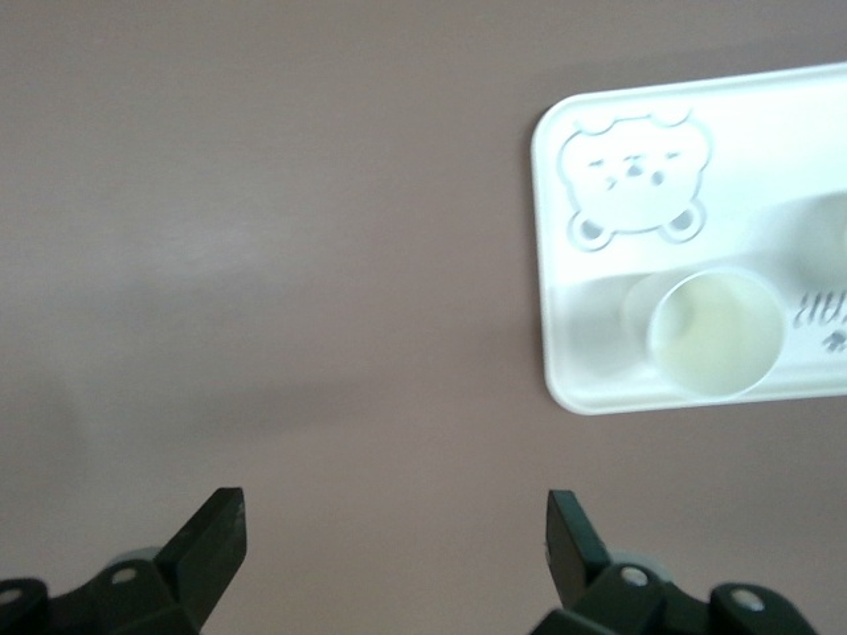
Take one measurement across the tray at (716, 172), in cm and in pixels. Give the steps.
Real size ≈ 21.1 cm
Edges: (686, 83), (708, 404)
Size in the image = √((708 - 686)² + (404 - 83)²) = 322 px
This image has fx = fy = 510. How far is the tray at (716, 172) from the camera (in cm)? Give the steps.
Distance = focal length × real size / size in the image = 510 × 21.1 / 322 = 33.4 cm
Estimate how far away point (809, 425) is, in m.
0.38
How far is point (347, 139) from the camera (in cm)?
36.1
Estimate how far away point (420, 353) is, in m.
0.39
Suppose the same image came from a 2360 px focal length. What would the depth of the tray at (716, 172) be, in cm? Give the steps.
Distance = focal length × real size / size in the image = 2360 × 21.1 / 322 = 154.6 cm
